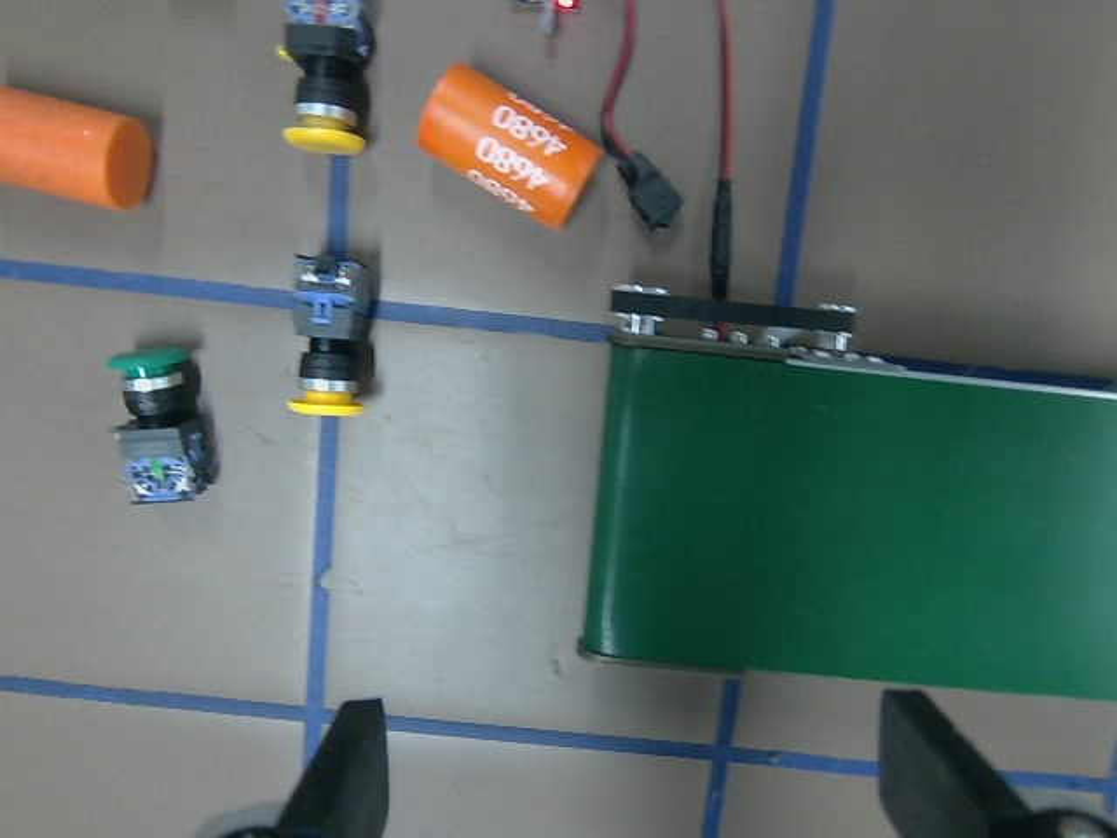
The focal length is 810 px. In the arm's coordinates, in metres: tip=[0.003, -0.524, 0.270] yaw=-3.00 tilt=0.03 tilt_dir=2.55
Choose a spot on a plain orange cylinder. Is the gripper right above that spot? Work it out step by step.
Plain orange cylinder: at (63, 149)
Going straight down, the gripper lands at: (579, 458)
Gap right in the picture ≈ -0.238 m
Gap up in the picture ≈ 0.159 m
Picture right, in the arm's axes = (cos(yaw), sin(yaw)) = (cos(-3.00), sin(-3.00)) = (-0.990, -0.141)
Picture up, in the arm's axes = (-sin(yaw), cos(yaw)) = (0.141, -0.990)
Move = gap right × picture right + gap up × picture up = -0.238 × (-0.990, -0.141) + 0.159 × (0.141, -0.990) = (0.258, -0.124) m
Target = tip + move = (0.003, -0.524) + (0.258, -0.124) = (0.261, -0.648) m
Distance to move = √(0.258² + (-0.124)²) = 0.286 m
Lined up (within 0.02 m)? 0.286 ≥ 0.02, so no
